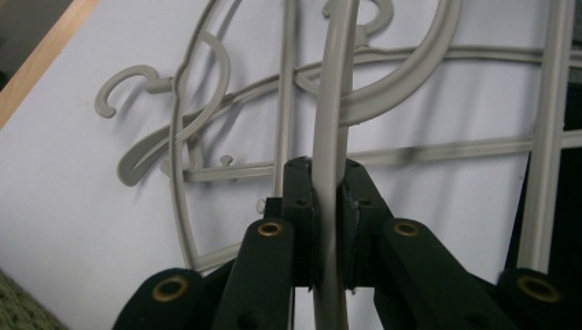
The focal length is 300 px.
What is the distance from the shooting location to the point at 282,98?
0.256 meters

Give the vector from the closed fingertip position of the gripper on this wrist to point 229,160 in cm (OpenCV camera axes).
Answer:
(-5.8, -1.1, 12.0)

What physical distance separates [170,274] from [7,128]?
413 mm

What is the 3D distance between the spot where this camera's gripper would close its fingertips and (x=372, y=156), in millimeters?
112

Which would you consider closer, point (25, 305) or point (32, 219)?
point (25, 305)

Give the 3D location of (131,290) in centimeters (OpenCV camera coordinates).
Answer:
(-12.5, 9.8, 22.9)

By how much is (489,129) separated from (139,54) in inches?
13.66

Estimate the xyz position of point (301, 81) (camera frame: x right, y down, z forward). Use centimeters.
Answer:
(0.8, -7.0, 25.2)

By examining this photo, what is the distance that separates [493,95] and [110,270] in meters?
0.326

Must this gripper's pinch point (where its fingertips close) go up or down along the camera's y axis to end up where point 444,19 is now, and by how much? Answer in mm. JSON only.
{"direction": "up", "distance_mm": 53}

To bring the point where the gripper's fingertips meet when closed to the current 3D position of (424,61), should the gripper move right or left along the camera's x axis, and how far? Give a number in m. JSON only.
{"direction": "right", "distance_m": 0.031}

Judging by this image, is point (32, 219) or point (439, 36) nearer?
point (439, 36)

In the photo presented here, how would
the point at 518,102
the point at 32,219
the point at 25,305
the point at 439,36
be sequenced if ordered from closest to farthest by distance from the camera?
1. the point at 439,36
2. the point at 518,102
3. the point at 25,305
4. the point at 32,219

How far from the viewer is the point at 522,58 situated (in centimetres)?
21.8

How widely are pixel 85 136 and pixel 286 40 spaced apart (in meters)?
0.225

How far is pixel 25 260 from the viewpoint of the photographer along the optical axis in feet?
0.866

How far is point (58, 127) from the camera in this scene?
31.9cm

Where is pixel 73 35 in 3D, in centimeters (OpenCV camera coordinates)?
(-27.7, -16.5, 37.5)

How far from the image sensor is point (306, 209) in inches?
3.13

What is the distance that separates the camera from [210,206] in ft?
0.786

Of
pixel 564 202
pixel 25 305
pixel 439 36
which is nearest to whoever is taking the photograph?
pixel 439 36

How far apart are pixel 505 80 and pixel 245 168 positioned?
0.672 ft

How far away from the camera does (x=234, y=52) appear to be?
0.973 feet

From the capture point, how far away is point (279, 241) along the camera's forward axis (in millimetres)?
69

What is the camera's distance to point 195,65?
0.993 ft

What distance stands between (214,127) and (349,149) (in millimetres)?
122

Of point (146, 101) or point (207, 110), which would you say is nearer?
point (207, 110)
